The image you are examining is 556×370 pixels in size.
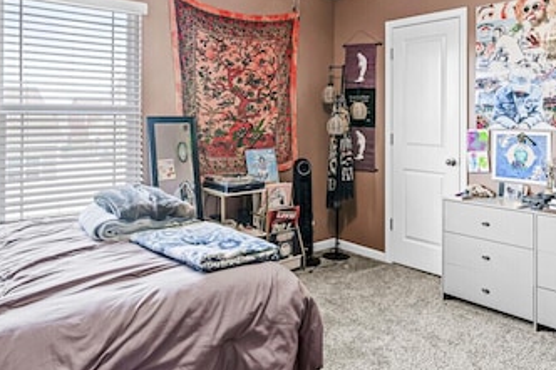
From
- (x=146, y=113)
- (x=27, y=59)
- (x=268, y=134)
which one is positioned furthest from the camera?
(x=268, y=134)

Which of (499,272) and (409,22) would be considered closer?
(499,272)

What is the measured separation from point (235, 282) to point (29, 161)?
1.85 metres

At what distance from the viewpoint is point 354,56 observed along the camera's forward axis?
469 cm

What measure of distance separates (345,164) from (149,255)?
107 inches

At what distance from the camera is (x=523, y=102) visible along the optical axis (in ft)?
11.8

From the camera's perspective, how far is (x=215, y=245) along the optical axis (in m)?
2.40

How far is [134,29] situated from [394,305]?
2738 millimetres

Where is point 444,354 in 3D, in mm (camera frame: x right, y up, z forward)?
(929, -925, 2953)

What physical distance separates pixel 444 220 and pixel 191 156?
1.94 m

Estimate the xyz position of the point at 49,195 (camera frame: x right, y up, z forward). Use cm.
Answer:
(-152, -6, 324)

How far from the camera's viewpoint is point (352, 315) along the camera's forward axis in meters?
3.46

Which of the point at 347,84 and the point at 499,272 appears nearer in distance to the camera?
the point at 499,272

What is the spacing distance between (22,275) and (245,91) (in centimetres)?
253

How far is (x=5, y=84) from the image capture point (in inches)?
117

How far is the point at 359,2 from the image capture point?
461 cm

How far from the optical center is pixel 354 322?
11.0 ft

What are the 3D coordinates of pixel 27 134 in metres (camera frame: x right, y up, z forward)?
(-1.62, 0.33, 3.11)

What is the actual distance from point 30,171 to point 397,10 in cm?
328

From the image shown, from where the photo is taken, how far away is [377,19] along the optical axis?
14.7ft

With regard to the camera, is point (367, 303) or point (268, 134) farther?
point (268, 134)

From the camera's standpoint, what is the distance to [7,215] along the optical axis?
311cm

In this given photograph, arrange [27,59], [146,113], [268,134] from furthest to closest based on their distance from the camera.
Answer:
[268,134], [146,113], [27,59]
